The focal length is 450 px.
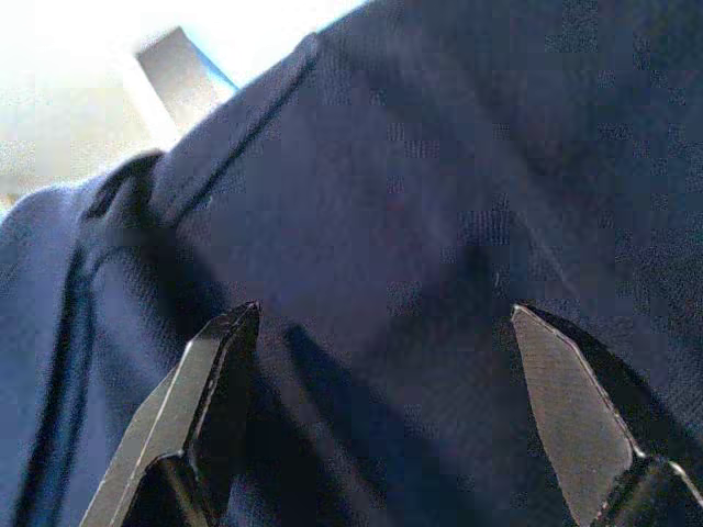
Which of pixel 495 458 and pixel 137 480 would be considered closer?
pixel 137 480

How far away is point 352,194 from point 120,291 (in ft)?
0.209

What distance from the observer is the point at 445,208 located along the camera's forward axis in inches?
4.52

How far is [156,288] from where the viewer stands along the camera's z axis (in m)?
0.106

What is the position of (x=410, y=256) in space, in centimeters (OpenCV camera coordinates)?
(1.5, -0.1, 11.4)

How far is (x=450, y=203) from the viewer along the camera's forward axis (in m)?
0.115

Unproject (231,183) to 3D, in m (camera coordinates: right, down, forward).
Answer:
(-0.035, -0.022, 0.129)

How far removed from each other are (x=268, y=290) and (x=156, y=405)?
51 mm

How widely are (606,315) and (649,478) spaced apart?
47 mm

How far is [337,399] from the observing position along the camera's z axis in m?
0.111

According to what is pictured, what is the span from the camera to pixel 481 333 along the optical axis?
111 mm

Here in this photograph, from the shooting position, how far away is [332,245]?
0.392 ft

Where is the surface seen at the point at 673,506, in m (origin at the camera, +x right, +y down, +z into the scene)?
(0.048, 0.037, 0.066)

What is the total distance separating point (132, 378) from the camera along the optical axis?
0.102 meters

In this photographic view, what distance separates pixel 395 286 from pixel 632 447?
6.0cm

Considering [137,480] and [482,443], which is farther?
[482,443]

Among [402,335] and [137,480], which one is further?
[402,335]

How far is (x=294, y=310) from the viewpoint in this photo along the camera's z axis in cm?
11.9

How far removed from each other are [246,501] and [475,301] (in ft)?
0.225

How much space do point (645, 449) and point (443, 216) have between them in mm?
65

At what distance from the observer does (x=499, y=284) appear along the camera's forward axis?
0.113 meters
